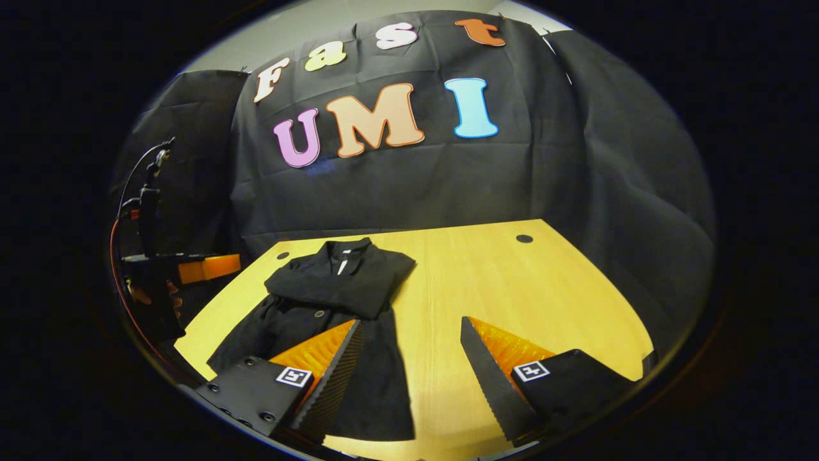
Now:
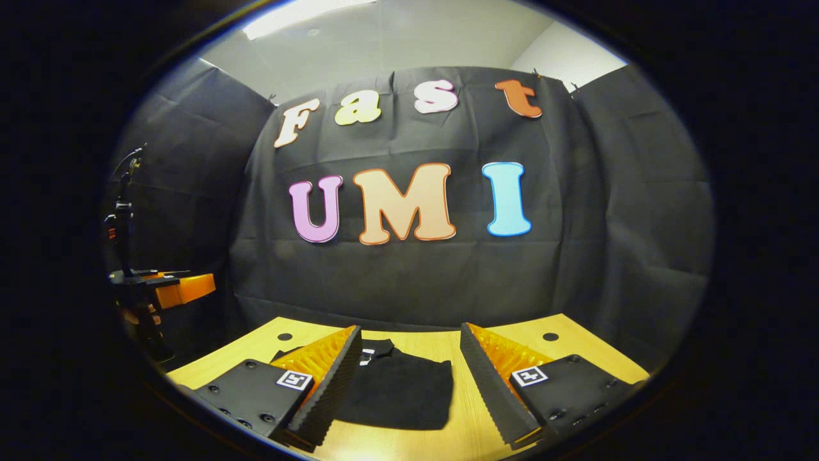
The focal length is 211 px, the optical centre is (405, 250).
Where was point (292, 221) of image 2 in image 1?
[280, 154]
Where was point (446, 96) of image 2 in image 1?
[406, 34]
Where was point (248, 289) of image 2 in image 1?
[252, 227]
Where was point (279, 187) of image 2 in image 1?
[265, 132]
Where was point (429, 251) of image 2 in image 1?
[402, 156]
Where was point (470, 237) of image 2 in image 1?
[439, 140]
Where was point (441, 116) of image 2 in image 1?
[402, 49]
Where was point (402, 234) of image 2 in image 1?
[375, 143]
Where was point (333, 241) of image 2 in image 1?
[317, 162]
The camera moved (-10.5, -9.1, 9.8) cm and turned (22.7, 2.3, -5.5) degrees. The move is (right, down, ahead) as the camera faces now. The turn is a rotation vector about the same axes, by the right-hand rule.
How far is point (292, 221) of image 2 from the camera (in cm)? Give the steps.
In image 1: (280, 154)
Lens distortion: too large to triangulate
Depth by eye ~ 82.5 cm
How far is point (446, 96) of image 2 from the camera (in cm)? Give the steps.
In image 1: (406, 34)
Lens distortion: too large to triangulate
Depth by eye ~ 67.2 cm
